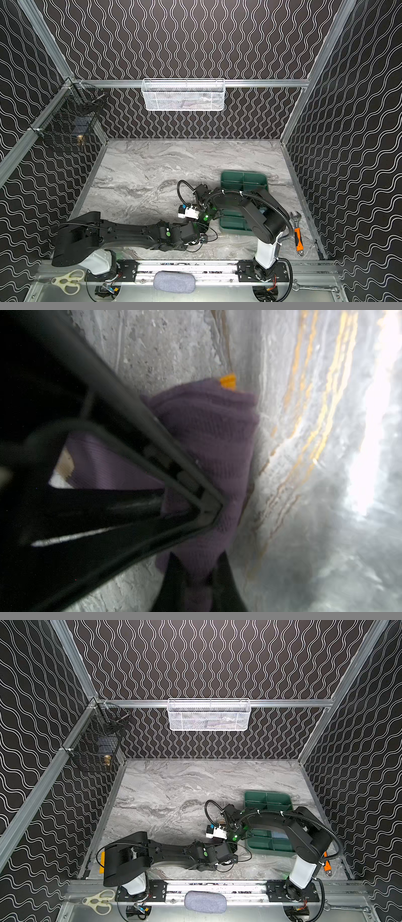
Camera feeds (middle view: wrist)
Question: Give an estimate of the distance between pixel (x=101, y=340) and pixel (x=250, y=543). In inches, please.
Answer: They're about 5.6 in apart.

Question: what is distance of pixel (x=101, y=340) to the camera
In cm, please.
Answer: It's about 9.9 cm away.

